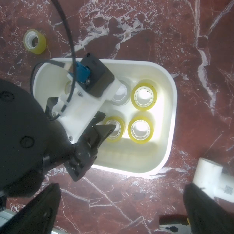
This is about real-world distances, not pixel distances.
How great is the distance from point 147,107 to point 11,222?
8.46 inches

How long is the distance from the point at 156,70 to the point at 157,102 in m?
0.068

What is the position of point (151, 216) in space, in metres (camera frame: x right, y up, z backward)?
(0.071, -0.190, -0.269)

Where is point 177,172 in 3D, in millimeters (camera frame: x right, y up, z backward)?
(117, -100, -253)

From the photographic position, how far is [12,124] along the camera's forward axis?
7.3cm

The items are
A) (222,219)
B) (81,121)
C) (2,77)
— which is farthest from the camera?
(2,77)

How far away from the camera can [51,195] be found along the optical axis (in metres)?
0.087

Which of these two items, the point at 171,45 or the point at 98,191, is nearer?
the point at 171,45

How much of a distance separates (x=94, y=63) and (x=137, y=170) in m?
0.163

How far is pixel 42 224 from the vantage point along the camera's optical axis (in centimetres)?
8.1

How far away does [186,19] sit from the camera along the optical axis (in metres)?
0.235

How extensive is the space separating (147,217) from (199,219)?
0.235 meters

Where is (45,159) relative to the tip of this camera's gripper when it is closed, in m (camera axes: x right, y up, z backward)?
(-0.079, 0.008, -0.046)

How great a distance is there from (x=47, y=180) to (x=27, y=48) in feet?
0.950

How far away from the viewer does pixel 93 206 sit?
0.981ft

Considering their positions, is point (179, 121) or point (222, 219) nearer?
point (222, 219)

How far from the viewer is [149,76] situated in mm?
233

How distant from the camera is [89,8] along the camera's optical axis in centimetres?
27.8

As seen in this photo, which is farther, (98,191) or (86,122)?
(98,191)

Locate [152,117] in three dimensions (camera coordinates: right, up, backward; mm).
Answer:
(69, -1, -255)

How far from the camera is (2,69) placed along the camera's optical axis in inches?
13.41

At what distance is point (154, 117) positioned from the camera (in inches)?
9.99

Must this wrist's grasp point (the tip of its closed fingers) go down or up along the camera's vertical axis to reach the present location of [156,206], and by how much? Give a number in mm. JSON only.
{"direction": "down", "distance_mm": 119}

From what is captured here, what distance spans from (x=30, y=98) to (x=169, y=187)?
0.273 meters

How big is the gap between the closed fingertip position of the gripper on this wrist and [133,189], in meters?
0.203

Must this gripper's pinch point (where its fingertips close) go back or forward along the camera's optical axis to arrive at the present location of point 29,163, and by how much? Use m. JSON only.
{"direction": "back", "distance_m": 0.025}

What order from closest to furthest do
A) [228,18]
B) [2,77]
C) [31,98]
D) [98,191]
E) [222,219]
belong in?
[222,219] < [31,98] < [228,18] < [98,191] < [2,77]
